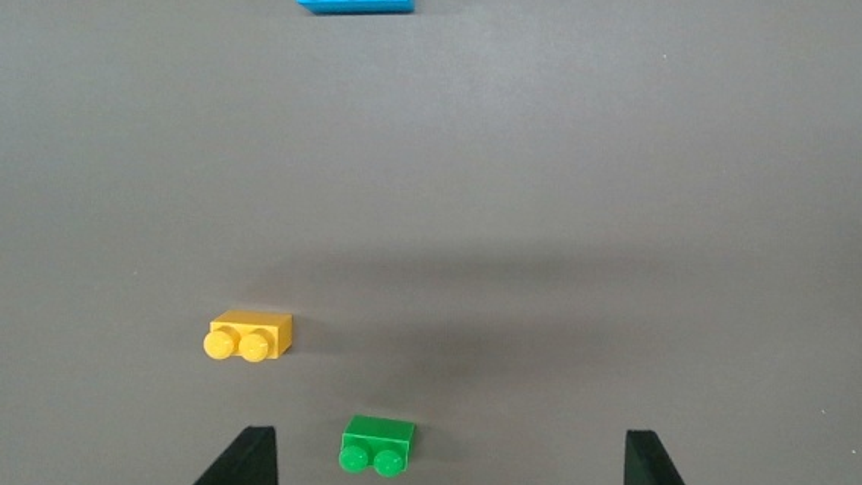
**Question:** In a left-right flipped copy of this image, is the gripper to the left or right of the small yellow two-stud plastic block at [254, 335]?
a. right b. left
**Answer:** b

**Question:** If the photo is trimmed a little at a time from the top, which of the green brick at [373, 441] or the small yellow two-stud plastic block at [254, 335] gets cut off first?
a. the small yellow two-stud plastic block b. the green brick
**Answer:** a

